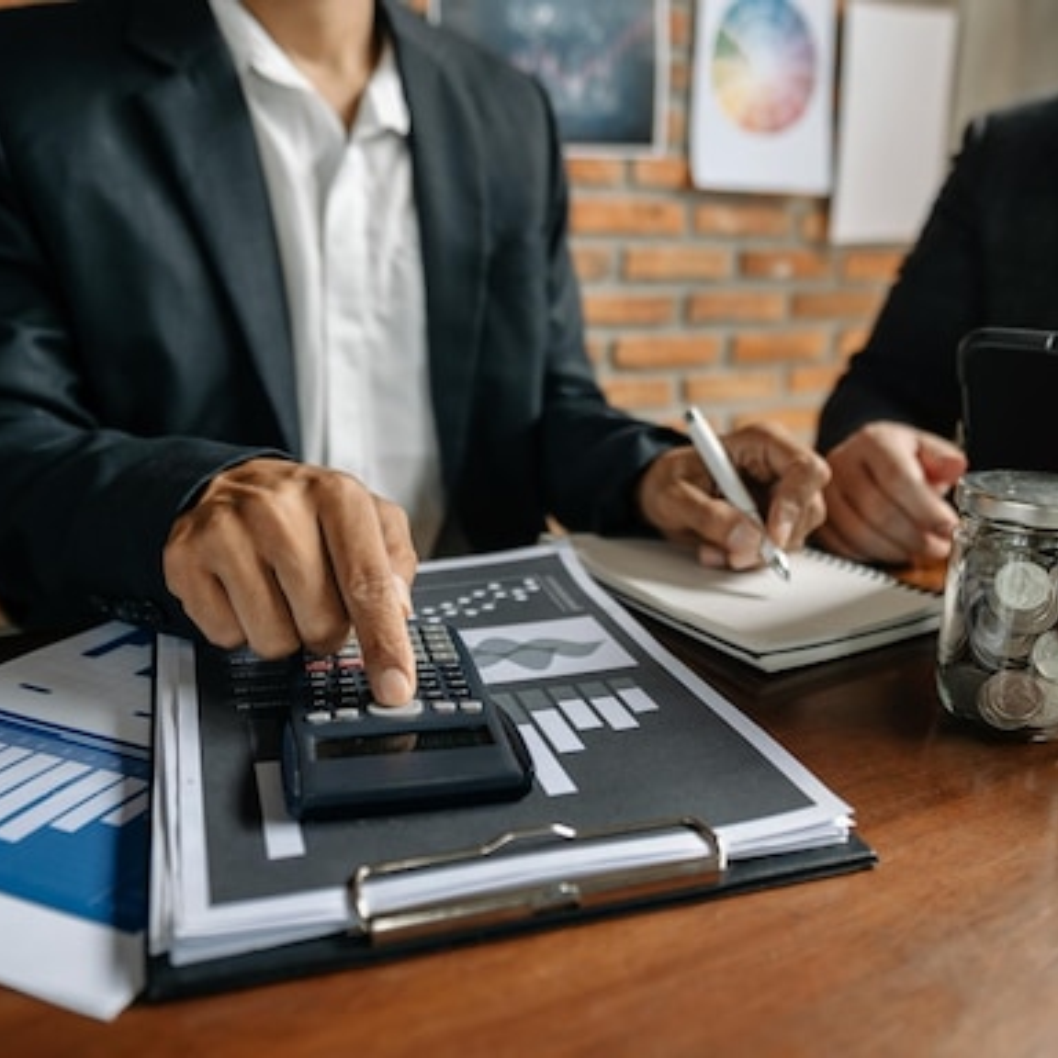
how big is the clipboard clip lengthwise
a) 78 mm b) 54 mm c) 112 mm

c

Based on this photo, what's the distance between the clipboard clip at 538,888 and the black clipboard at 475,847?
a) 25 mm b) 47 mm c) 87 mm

a

